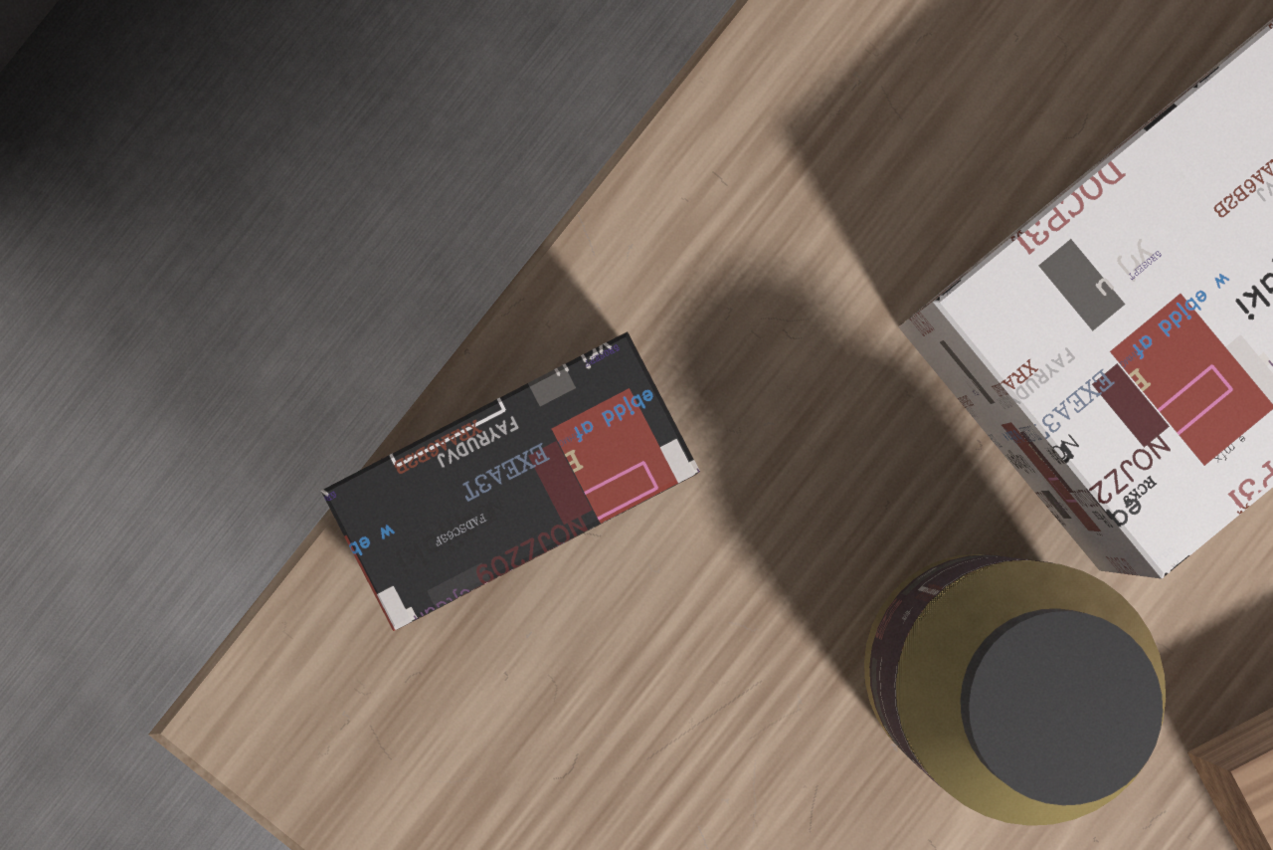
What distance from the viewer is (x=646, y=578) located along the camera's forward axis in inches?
23.24

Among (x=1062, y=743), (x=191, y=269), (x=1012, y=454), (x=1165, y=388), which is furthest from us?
(x=191, y=269)

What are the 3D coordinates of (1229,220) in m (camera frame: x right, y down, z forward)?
(0.102, -0.035, 0.520)

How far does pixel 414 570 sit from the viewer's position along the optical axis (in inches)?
20.95

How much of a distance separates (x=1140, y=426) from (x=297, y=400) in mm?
908

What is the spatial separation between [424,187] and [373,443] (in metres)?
0.12

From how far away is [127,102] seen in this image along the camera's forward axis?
4.586 feet

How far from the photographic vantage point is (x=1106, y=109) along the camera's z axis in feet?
1.95

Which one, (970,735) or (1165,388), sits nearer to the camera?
(970,735)

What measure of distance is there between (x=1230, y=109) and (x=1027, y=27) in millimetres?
81

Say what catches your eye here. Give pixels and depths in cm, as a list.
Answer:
- box (510, 481): 53.2 cm

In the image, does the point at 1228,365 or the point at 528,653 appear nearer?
the point at 1228,365

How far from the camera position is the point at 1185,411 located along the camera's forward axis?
20.43 inches

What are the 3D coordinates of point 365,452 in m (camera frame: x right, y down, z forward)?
(-0.125, 0.013, 1.393)

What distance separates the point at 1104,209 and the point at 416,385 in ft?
2.93

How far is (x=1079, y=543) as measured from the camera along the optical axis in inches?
23.08

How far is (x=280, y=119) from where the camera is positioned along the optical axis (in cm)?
139.8

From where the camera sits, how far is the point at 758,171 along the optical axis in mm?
593
